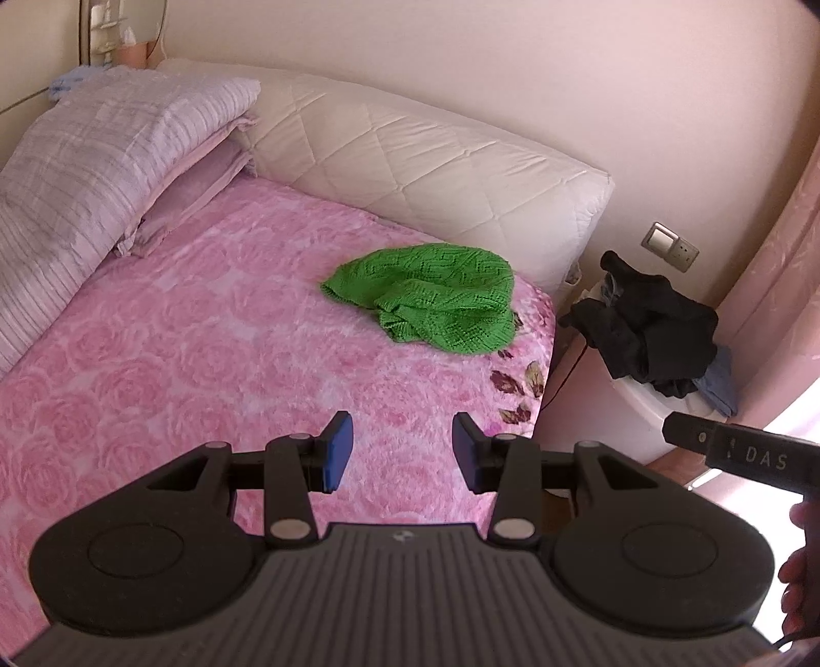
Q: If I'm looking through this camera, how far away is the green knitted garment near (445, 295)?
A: Depth: 62.5 centimetres.
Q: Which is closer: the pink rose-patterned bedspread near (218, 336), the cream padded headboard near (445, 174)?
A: That would be the pink rose-patterned bedspread.
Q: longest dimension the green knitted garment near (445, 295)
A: 31.9 centimetres or so.
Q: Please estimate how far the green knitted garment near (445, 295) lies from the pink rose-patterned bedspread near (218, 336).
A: About 38.5 centimetres.
